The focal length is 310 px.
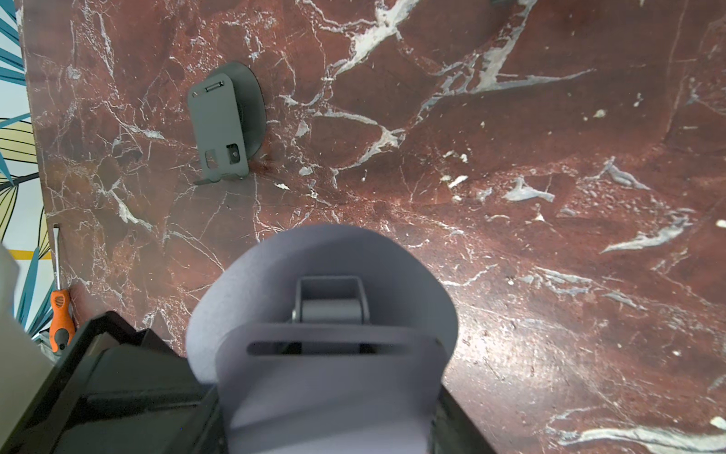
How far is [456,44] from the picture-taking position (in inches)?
7.93

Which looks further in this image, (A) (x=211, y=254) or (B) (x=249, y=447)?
(A) (x=211, y=254)

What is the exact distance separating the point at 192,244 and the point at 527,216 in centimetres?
31.2

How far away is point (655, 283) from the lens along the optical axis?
190 mm

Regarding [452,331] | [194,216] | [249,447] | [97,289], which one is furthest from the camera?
[97,289]

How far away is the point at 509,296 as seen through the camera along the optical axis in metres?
0.217

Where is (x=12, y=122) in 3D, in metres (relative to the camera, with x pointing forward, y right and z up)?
(0.440, -0.582, 0.161)

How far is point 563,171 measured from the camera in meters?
0.195

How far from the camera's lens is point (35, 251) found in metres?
0.492

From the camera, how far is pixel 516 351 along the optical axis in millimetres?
221

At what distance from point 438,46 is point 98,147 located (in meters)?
0.419

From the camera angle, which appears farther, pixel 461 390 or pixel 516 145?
pixel 461 390

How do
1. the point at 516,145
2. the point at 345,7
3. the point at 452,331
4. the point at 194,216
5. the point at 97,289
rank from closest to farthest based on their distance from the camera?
the point at 452,331
the point at 516,145
the point at 345,7
the point at 194,216
the point at 97,289

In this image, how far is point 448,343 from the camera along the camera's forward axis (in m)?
0.105

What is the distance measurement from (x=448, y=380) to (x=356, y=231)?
0.199 metres

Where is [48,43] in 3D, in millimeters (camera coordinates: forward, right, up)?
(364, -427, 233)

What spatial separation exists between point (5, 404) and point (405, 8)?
0.877ft

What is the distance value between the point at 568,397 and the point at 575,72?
183mm

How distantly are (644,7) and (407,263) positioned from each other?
0.616ft

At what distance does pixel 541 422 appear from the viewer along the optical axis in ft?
0.734

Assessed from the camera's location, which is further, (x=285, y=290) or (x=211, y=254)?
(x=211, y=254)

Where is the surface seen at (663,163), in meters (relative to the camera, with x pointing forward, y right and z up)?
(0.180, 0.154, 0.031)

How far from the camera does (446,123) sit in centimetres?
21.1
